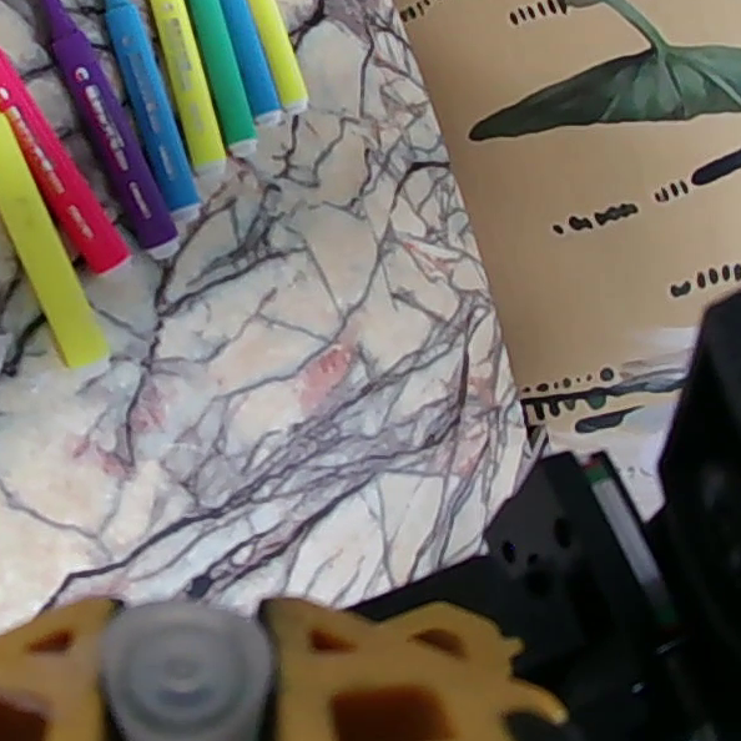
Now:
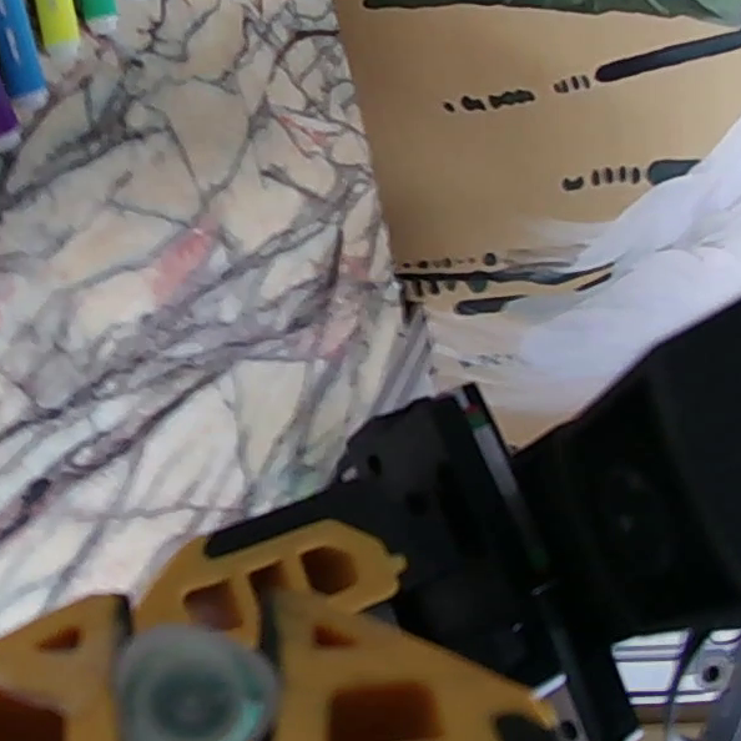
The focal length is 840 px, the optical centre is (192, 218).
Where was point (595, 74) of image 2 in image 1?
[692, 178]
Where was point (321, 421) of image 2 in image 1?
[458, 534]
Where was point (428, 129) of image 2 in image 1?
[540, 252]
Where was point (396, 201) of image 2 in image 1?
[514, 326]
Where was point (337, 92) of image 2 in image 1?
[453, 221]
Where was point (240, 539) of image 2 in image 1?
moved
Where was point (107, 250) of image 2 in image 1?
[258, 360]
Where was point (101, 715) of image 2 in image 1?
on the gripper
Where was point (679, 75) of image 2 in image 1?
out of view
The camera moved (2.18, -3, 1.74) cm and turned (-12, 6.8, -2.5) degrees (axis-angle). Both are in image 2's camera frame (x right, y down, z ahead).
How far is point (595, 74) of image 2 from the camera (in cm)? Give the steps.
Match in image 1: (692, 178)
Lens distortion: too large to triangulate
Depth ≈ 63.0 cm
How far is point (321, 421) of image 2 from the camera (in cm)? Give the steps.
Match in image 1: (458, 534)
Lens distortion: too large to triangulate
Depth ≈ 55.9 cm
